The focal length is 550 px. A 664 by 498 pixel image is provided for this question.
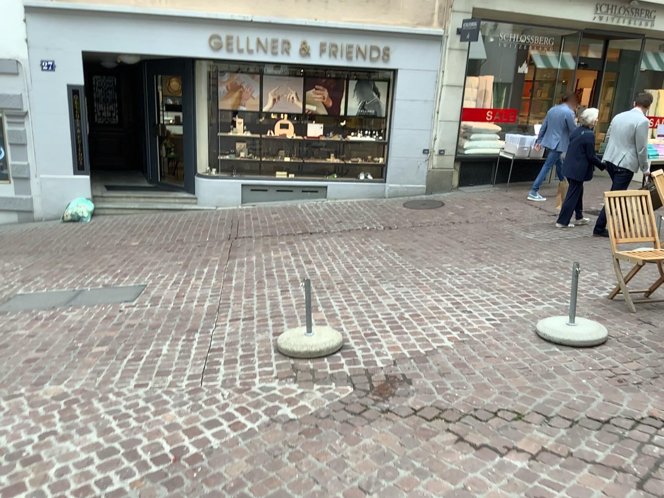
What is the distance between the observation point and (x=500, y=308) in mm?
4414

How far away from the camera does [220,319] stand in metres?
4.44

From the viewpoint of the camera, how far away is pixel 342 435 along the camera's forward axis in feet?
8.86

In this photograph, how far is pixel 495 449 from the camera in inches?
101

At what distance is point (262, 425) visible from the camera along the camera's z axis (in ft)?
9.30

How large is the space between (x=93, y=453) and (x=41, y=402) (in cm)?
77

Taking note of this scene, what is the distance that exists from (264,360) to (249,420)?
29.6 inches

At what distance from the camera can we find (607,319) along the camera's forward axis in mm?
4145

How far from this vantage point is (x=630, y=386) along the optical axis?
3111 millimetres

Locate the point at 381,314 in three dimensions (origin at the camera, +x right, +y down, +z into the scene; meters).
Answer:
(0.43, 0.51, 4.37)

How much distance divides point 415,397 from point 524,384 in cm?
65

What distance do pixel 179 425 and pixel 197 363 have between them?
31.0 inches

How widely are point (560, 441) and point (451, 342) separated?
4.06ft

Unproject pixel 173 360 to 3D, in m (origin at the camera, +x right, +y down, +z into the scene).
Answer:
(-1.02, 0.74, 3.68)

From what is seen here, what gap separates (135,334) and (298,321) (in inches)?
49.0

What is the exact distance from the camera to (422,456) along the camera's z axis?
2510 millimetres

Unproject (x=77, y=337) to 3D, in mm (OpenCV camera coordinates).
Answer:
(-1896, 670, 4223)

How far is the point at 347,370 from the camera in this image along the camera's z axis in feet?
11.2
